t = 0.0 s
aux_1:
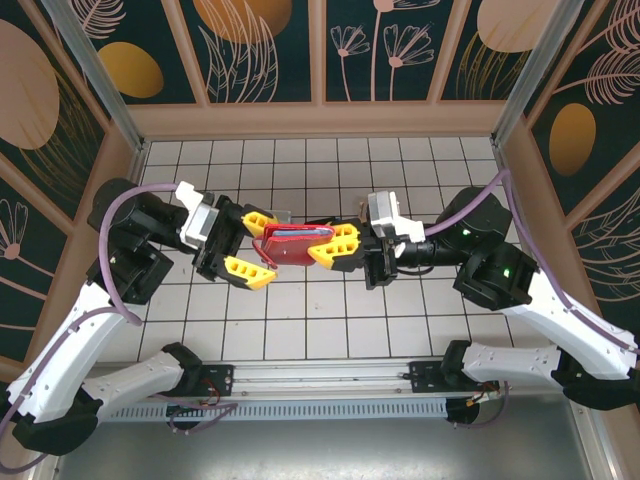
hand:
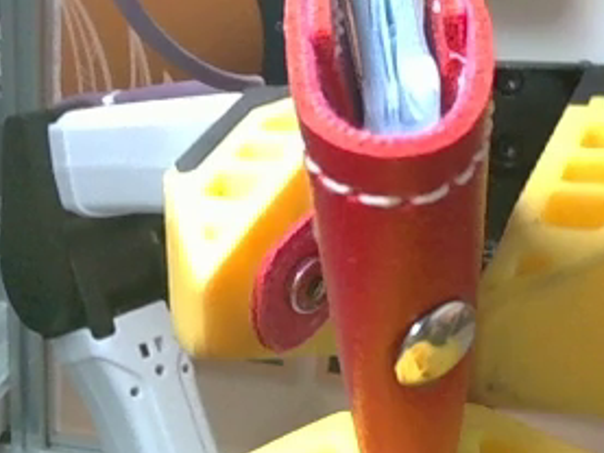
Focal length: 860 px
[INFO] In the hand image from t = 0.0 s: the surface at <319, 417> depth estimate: 83.7 cm
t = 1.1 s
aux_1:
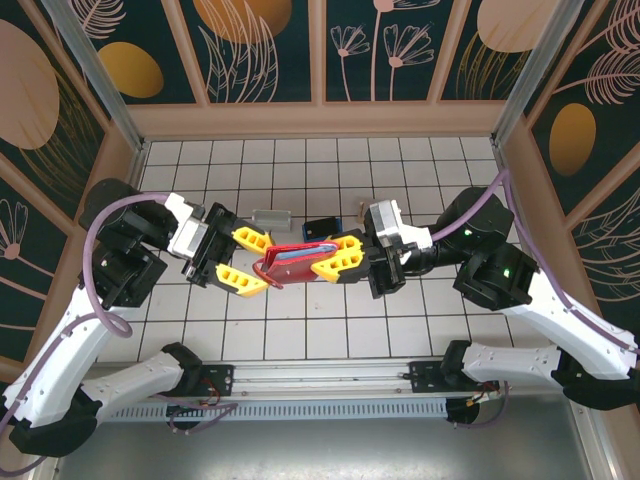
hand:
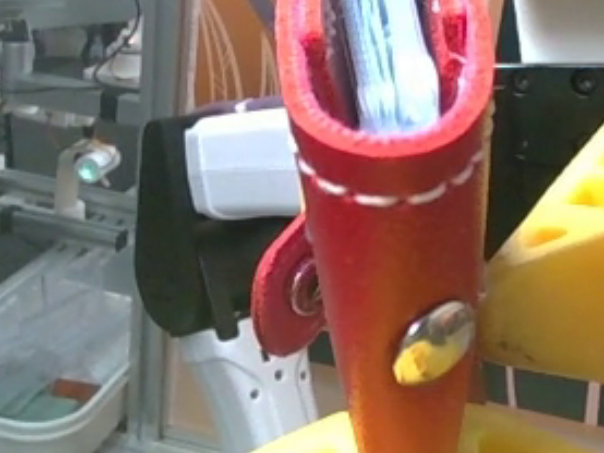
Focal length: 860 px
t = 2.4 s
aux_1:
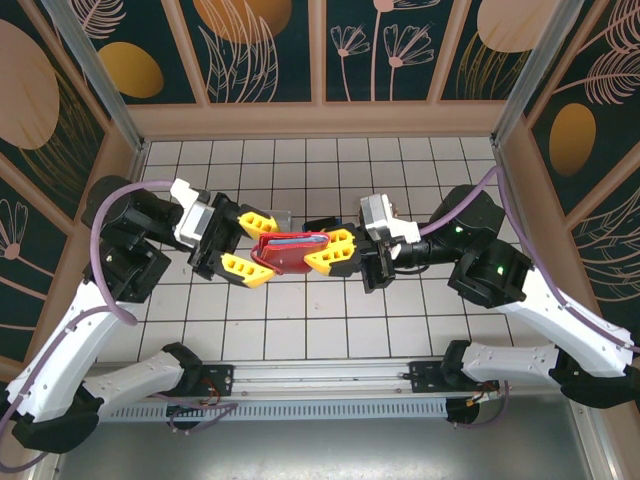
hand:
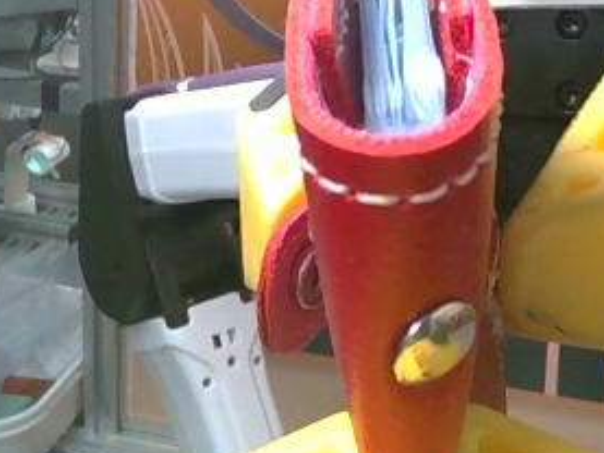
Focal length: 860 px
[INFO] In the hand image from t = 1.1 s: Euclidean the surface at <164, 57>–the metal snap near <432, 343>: 69.6 cm
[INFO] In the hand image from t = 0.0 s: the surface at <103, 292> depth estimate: 48.3 cm
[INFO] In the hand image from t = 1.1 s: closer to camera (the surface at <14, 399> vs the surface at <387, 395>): the surface at <387, 395>
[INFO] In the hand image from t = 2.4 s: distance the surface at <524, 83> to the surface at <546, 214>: 7.9 cm
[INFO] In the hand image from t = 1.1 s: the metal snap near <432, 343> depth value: 6.8 cm
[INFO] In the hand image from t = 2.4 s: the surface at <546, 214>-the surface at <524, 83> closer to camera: the surface at <546, 214>
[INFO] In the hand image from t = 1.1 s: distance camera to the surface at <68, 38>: 96.5 cm
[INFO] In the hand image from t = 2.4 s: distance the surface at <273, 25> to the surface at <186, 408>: 33.8 cm
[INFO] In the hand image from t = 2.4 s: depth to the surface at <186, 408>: 49.7 cm
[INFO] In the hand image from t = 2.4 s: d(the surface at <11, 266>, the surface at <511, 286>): 96.4 cm
